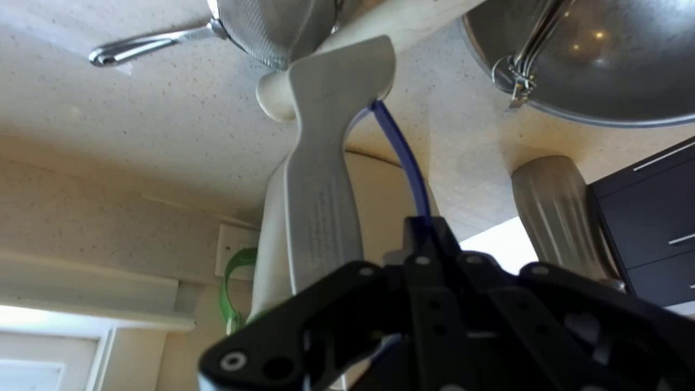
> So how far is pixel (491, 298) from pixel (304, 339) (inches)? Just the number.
1.8
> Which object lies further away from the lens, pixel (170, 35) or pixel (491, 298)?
pixel (170, 35)
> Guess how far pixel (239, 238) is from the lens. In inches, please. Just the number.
24.0
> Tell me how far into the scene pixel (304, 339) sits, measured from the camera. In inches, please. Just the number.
3.7
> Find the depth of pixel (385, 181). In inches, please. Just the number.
18.4
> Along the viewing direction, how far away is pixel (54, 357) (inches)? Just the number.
19.7
